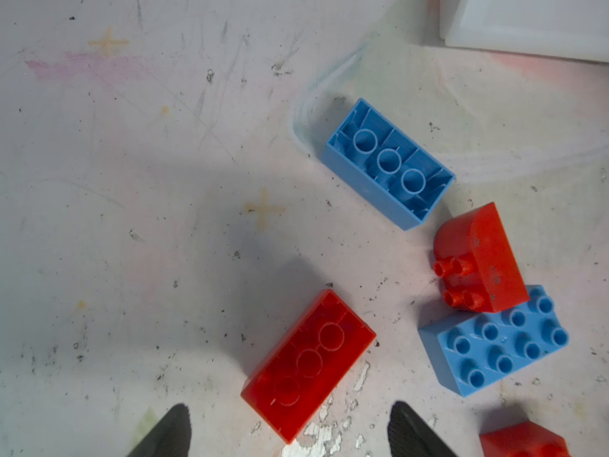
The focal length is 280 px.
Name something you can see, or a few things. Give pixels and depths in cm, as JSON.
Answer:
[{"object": "upturned light blue brick", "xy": [388, 163], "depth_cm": 16.0}, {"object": "red round-topped brick", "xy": [478, 258], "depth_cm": 14.2}, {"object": "studs-up light blue brick", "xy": [492, 341], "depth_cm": 14.2}, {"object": "upturned red plastic brick", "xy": [309, 365], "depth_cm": 12.9}]

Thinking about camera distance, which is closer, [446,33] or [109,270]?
[109,270]

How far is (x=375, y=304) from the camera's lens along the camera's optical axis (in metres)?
0.159

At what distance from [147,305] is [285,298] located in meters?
0.075

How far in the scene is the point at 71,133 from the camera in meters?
0.157

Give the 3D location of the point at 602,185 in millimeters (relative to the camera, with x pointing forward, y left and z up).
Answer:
(188, -187, 24)

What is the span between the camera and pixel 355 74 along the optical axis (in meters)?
0.185

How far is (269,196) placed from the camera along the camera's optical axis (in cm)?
16.3

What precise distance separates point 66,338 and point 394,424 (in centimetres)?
16.3

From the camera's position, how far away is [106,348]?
137 millimetres

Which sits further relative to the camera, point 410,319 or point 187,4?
point 187,4

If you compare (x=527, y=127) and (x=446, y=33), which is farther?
(x=527, y=127)

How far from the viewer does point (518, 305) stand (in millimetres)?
151

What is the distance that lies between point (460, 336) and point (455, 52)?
16.7 centimetres

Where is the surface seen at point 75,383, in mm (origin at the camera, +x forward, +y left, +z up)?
(132, 120, -76)

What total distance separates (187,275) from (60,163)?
95 millimetres

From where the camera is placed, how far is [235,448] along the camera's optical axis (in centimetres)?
13.5

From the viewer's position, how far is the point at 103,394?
0.437 feet
